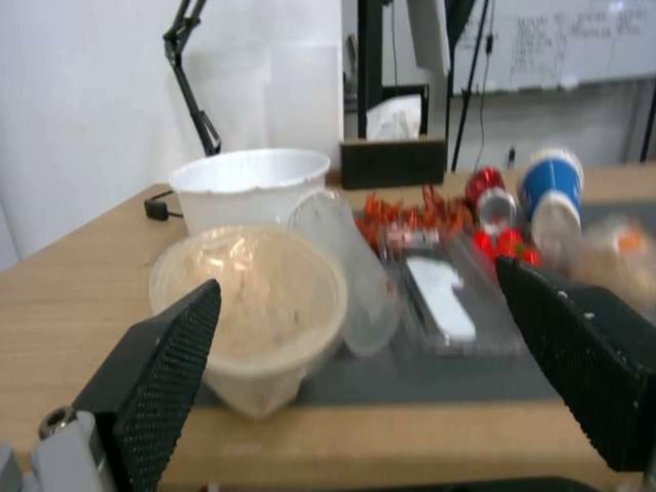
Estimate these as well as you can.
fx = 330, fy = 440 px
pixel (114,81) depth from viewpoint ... 75.7 centimetres
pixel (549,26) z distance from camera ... 228.1 centimetres
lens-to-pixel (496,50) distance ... 232.5 centimetres
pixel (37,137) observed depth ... 79.9 centimetres
